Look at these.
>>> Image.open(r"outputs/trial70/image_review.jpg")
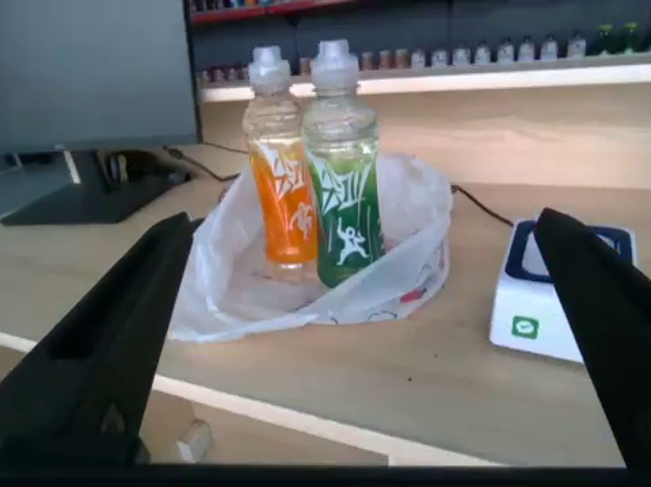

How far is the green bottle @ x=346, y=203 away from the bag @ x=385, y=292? distance from the green bottle @ x=346, y=203 to the bag @ x=385, y=292 is roughly 0.086 m
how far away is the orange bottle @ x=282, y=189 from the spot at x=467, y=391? The 3D distance between the spot at x=467, y=391 and the orange bottle @ x=282, y=189 comes to 0.256 m.
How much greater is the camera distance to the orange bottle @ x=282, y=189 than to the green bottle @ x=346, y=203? The depth of the orange bottle @ x=282, y=189 exceeds that of the green bottle @ x=346, y=203 by 0.071 m.
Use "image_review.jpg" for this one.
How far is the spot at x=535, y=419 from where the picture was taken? The spot at x=535, y=419 appears at a camera distance of 0.301 m.
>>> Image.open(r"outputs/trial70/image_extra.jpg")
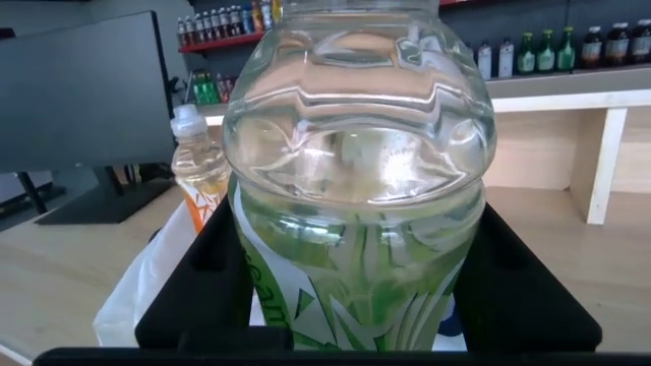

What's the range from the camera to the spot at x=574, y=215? The camera sees the spot at x=574, y=215 at a depth of 0.484 m.
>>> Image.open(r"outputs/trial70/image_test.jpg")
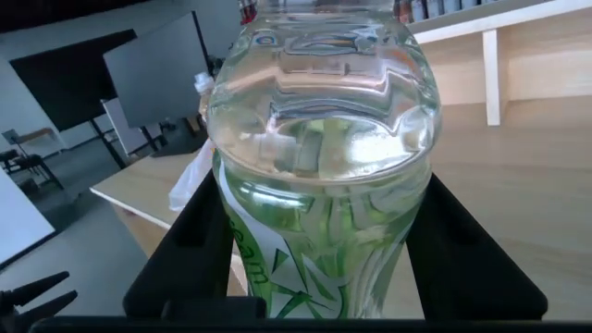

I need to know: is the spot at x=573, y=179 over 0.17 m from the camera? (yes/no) yes
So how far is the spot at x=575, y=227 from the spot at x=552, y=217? The distance from the spot at x=575, y=227 to the spot at x=552, y=217 is 0.020 m.
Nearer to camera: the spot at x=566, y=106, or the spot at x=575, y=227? Checking the spot at x=566, y=106 against the spot at x=575, y=227, the one with less depth is the spot at x=575, y=227.
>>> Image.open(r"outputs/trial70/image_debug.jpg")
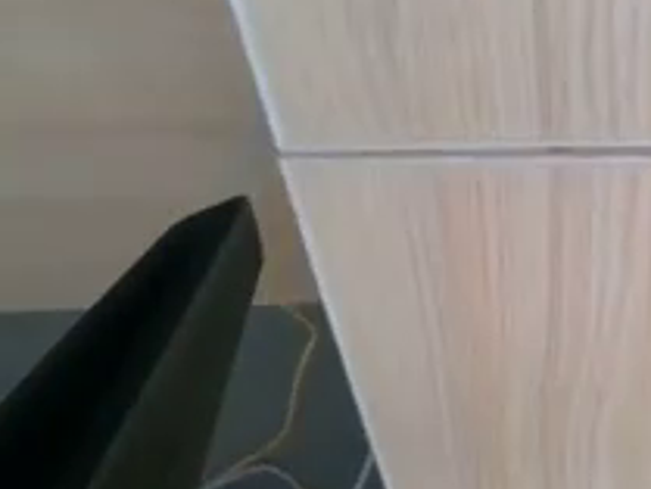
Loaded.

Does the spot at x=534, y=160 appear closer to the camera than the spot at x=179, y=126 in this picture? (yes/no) yes
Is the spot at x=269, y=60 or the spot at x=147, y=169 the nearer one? In the comparison between the spot at x=269, y=60 and the spot at x=147, y=169, the closer to the camera is the spot at x=269, y=60.
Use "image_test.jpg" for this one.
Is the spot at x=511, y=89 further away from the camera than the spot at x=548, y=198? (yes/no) yes
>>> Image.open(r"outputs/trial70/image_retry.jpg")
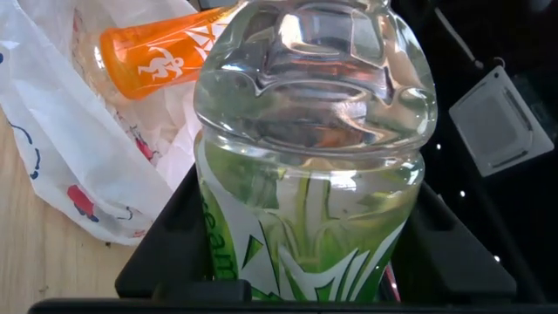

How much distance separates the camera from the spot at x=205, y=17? The spot at x=205, y=17 appears at a camera distance of 0.272 m.
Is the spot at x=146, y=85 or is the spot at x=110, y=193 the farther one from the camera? Looking at the spot at x=146, y=85 and the spot at x=110, y=193, the one further back is the spot at x=146, y=85.
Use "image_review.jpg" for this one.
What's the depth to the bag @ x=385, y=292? From where the picture was taken, the bag @ x=385, y=292 is about 0.390 m away.
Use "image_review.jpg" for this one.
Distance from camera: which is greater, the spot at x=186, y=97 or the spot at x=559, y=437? Of the two, the spot at x=186, y=97 and the spot at x=559, y=437, the farther is the spot at x=186, y=97.
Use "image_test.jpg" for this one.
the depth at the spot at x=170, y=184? The camera sees the spot at x=170, y=184 at a depth of 0.827 m.
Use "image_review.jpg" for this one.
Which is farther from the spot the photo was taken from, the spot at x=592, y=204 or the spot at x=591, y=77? Between the spot at x=592, y=204 and the spot at x=591, y=77, the object deeper in the scene is the spot at x=592, y=204.
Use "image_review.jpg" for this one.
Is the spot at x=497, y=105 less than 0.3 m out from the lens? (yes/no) no
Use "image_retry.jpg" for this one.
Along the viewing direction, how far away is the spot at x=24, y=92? Measured from the camera, the spot at x=24, y=92 is 0.140 m away.
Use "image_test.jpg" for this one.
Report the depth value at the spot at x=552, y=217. The spot at x=552, y=217 is at a depth of 0.322 m.
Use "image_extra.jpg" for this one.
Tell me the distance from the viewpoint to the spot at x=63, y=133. Relative to the camera, the spot at x=63, y=133 sits at a depth of 0.729 m.
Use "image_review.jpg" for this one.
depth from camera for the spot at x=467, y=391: The spot at x=467, y=391 sits 0.329 m from the camera.
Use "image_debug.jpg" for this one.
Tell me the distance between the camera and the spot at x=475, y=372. Seen from the camera, the spot at x=475, y=372 lies at a depth of 0.469 m.
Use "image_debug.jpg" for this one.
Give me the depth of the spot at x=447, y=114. The range from the camera to the spot at x=447, y=114 is 0.331 m.
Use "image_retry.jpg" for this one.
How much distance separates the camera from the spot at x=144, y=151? As far as I can tell, the spot at x=144, y=151 is 0.343 m from the camera.
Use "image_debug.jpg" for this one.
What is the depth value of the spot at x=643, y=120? As far as I can tell, the spot at x=643, y=120 is 0.324 m from the camera.
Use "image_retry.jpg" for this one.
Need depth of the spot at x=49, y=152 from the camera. The estimated depth of the spot at x=49, y=152 from the camera is 0.155 m.
